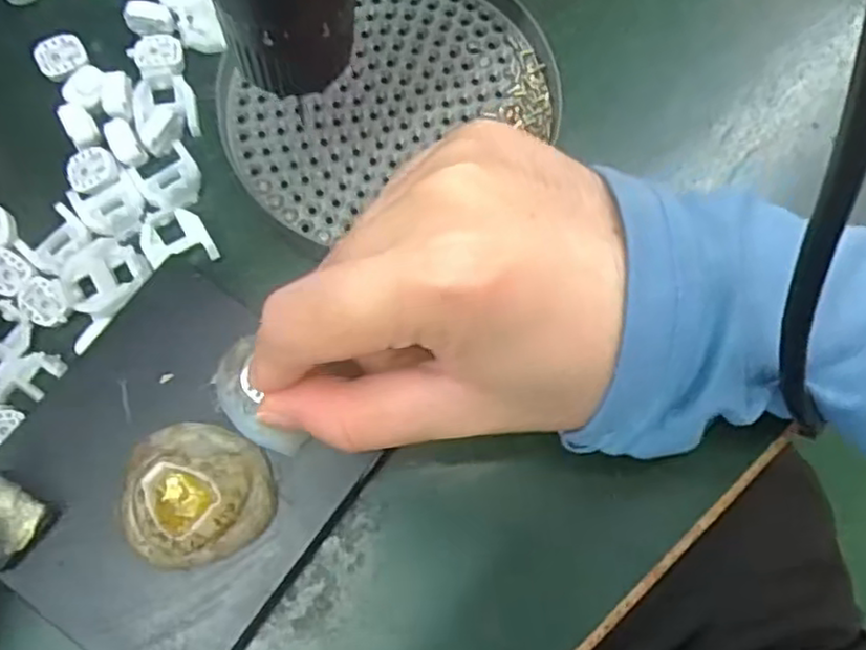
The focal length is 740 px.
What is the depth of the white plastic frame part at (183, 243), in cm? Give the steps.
Edge pixels: (139, 243), (208, 232)
Real span ≈ 2.4 cm
Span in pixels = sqrt((208 - 139)^2 + (243 - 232)^2) = 70 px
Distance = focal length * real span / span in pixels = 740 * 2.4 / 70 = 25.4 cm
